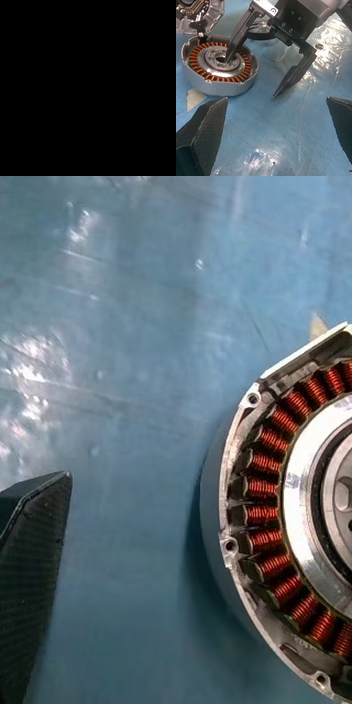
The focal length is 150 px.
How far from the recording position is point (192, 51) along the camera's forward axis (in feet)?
0.568

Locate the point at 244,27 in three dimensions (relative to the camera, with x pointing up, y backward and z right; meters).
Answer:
(0.068, -0.160, -0.021)

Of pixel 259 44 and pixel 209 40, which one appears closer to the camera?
pixel 209 40

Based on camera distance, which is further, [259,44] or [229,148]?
[259,44]

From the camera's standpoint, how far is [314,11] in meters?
0.130

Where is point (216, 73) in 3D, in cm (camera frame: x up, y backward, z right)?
(1.6, -16.0, -5.2)

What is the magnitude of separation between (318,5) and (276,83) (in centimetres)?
11.5

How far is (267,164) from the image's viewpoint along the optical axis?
138 mm

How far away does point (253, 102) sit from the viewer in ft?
0.604

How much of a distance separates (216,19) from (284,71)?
0.127 m

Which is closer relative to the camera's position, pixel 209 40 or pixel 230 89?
pixel 230 89

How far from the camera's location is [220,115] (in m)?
0.088

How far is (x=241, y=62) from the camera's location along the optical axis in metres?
0.185

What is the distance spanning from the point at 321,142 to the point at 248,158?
85 mm

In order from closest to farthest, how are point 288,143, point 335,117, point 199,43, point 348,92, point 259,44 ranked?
point 335,117
point 288,143
point 199,43
point 348,92
point 259,44

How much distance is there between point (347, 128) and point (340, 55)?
297mm

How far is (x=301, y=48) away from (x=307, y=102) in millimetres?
76

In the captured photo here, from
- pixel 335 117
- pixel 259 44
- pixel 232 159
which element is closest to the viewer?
pixel 335 117

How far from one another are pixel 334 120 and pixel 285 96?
11.0cm

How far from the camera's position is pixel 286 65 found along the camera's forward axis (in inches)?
10.07

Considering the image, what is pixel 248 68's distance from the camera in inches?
7.34

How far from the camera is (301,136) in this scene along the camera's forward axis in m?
0.166

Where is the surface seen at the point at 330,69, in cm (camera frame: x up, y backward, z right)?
(3.7, -28.0, 12.8)
